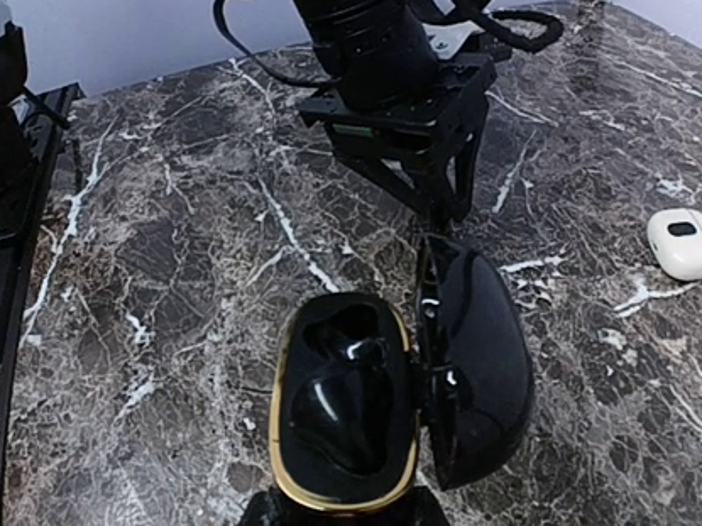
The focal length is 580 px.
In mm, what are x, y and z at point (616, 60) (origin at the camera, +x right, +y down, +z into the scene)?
(280, -208, 539)

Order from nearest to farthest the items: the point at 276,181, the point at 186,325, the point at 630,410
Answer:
1. the point at 630,410
2. the point at 186,325
3. the point at 276,181

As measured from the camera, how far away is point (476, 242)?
35.6 cm

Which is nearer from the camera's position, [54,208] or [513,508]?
[513,508]

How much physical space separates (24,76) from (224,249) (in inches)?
9.23

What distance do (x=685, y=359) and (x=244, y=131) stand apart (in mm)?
385

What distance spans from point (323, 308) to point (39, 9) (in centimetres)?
64.1

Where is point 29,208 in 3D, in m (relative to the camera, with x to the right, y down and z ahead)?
(-0.262, -0.041, 0.422)

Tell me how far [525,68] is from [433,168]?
12.22 inches

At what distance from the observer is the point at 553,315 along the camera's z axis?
30.6 centimetres

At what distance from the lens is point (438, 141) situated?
0.277 m

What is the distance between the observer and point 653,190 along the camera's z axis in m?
0.376

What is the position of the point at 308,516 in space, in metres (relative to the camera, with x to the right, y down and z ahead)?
(-0.006, 0.036, 0.077)

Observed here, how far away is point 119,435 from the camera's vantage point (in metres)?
0.272

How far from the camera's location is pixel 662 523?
0.692 ft

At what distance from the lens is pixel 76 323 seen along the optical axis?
332mm

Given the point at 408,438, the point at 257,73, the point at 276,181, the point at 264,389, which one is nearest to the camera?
the point at 408,438

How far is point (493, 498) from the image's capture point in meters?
0.234

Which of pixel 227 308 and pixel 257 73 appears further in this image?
pixel 257 73

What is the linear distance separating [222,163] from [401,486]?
40.5cm

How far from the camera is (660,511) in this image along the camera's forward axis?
215 millimetres

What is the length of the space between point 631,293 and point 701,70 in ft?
1.204
